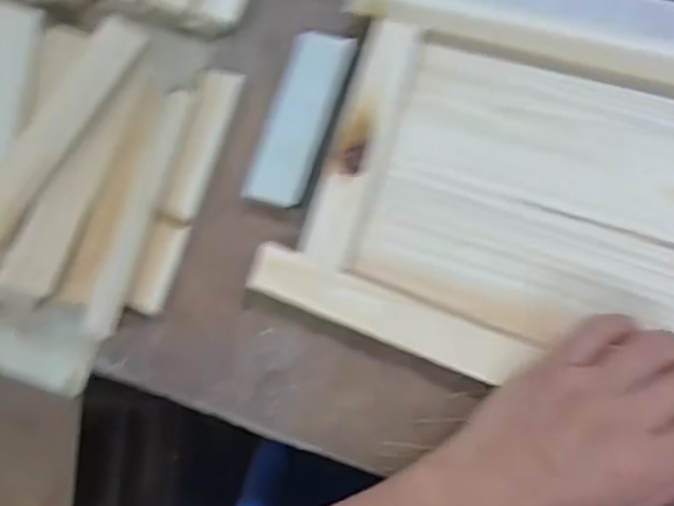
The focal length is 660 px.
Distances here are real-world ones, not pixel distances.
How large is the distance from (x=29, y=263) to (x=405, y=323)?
22.5cm

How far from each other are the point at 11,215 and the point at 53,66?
3.66 inches

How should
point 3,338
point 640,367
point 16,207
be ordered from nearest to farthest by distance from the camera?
point 640,367 < point 16,207 < point 3,338

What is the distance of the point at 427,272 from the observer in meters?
0.395

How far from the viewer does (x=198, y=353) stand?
402 mm

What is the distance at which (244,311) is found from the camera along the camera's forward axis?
1.327ft

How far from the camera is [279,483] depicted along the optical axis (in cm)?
50.9

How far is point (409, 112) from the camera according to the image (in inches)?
15.81

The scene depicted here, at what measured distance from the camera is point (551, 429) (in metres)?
0.325

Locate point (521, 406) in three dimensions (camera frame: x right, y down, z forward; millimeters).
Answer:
(96, 80, 348)

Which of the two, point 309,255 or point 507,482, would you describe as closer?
point 507,482

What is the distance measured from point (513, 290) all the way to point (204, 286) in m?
0.186

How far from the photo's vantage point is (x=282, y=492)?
0.511 m

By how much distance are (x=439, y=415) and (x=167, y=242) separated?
0.193 meters

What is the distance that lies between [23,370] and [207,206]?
0.159 meters

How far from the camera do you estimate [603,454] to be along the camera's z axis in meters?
0.314

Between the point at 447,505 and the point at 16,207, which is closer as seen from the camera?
the point at 447,505

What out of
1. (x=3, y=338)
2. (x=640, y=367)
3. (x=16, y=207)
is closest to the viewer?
(x=640, y=367)

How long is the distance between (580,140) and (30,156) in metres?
0.328

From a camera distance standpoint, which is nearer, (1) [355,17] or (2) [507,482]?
(2) [507,482]

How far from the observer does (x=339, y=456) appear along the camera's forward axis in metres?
0.389

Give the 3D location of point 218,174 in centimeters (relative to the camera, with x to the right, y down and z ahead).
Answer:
(-7.4, -4.9, 41.3)

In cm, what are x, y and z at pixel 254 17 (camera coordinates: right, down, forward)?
(-5.4, -15.4, 43.3)
